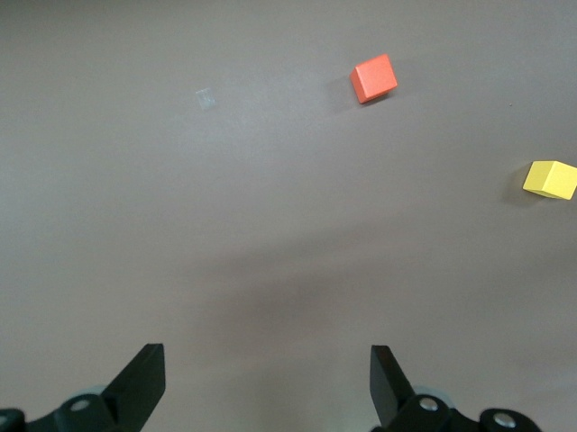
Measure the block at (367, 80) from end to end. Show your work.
Real span ≈ 6.0 cm
Endpoints: (354, 86), (393, 70)
Span in the image = √((393 − 354)² + (86 − 70)²) = 42 px
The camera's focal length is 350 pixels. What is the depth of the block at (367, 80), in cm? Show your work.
Depth = focal length × real span ÷ span in the image = 350 × 6.0 ÷ 42 = 50.0 cm
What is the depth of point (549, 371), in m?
0.64
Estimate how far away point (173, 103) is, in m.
0.55
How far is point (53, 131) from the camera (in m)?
0.56
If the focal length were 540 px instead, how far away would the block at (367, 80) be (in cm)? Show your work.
Depth = focal length × real span ÷ span in the image = 540 × 6.0 ÷ 42 = 77.1 cm
